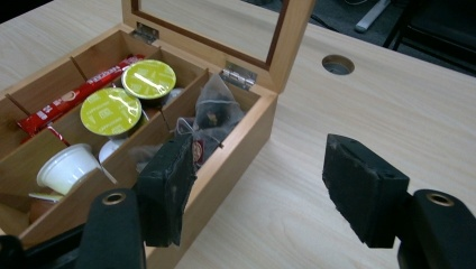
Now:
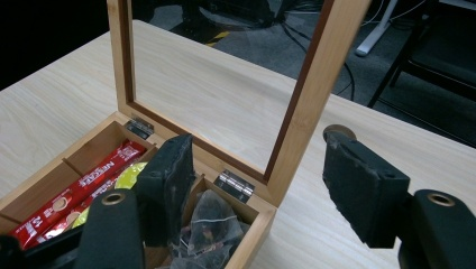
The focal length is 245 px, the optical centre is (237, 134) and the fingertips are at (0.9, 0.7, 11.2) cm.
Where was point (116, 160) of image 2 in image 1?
[122, 65]
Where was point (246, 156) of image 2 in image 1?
[248, 48]
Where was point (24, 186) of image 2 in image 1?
[34, 76]
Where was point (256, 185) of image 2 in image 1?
[258, 73]
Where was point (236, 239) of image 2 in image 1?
[238, 121]
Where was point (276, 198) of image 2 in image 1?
[277, 83]
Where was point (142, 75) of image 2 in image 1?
out of view
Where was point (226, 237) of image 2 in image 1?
[229, 123]
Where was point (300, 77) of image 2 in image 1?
out of view
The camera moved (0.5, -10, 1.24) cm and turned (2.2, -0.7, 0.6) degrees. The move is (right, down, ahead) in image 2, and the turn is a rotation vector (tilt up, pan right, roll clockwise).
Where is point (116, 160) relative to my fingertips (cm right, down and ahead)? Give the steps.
Match in image 1: (122, 65)
Lens distortion: small
With the camera's turn undone = (122, 65) rotated by (-2.2, 0.7, -0.6) degrees = (126, 77)
Shift in y = 77 − 160 = -83 px
Pixels from centre = 77 − 134 = -57 px
Depth = (focal length × move down − pixels from centre × move ahead) ÷ shift = (245 × (-10) − (-57) × 1.24) ÷ (-83) = (-2450 − (-70.68)) ÷ (-83) = -2379.32 ÷ (-83) = 28.7 cm
Right of the camera ≈ -14.3 cm
Down from the camera ≈ 3.2 cm
Offset = (right, down, depth) − fingertips = (-14.3, 3.2, 28.7) − (0.9, 0.7, 11.2) = (-15.2, 2.5, 17.5) cm
Between the fingers? no
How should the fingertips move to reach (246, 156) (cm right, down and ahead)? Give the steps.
Match in image 1: (248, 48)
Lens distortion: small
With the camera's turn undone = (248, 48) rotated by (-2.2, 0.7, -0.6) degrees = (250, 58)
Shift in y = 58 − 156 = -98 px
Pixels from centre = 58 − 134 = -76 px
Depth = (focal length × move down − pixels from centre × move ahead) ÷ shift = (245 × (-10) − (-76) × 1.24) ÷ (-98) = (-2450 − (-94.24)) ÷ (-98) = -2355.76 ÷ (-98) = 24.0 cm
Right of the camera = (x − centre x) × depth ÷ focal length = (246 − 237) × 24.0 ÷ 245 = 0.9 cm
Down from the camera = (y − centre y) × depth ÷ focal length = (156 − 134) × 24.0 ÷ 245 = 2.2 cm
Offset = (right, down, depth) − fingertips = (0.9, 2.2, 24.0) − (0.9, 0.7, 11.2) = (0.0, 1.5, 12.8) cm
Between the fingers? no
